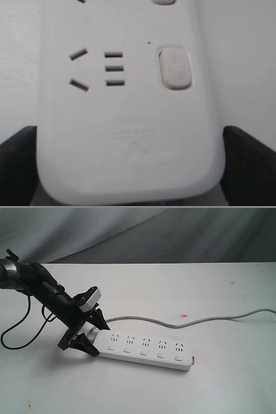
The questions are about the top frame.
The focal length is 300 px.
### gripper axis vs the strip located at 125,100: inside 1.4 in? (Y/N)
Y

